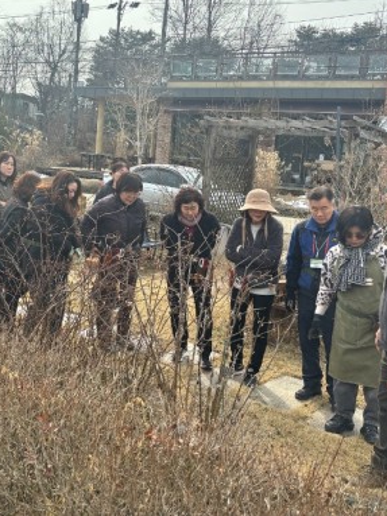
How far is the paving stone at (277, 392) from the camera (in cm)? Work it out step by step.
Opposite edges: (254, 388), (299, 388)
Physical size ≈ 33.0 cm
Size in the image = 299 − 254 = 45 px
Focal length ≈ 610 px
Distance from the camera = focal length × physical size / size in the image = 610 × 33.0 / 45 = 447.3 cm
